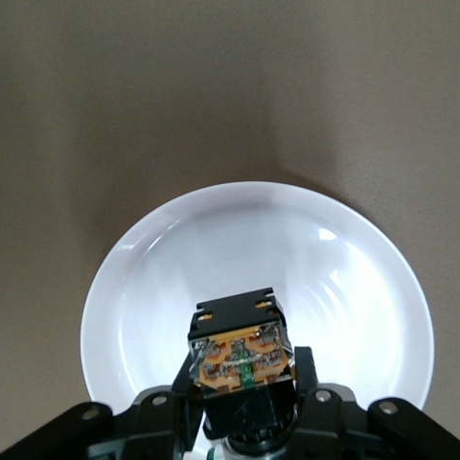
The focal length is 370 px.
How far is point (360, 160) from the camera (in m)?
0.193
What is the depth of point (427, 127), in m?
0.189
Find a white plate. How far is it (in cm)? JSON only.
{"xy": [224, 240], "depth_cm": 19.8}
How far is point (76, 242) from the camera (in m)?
0.203
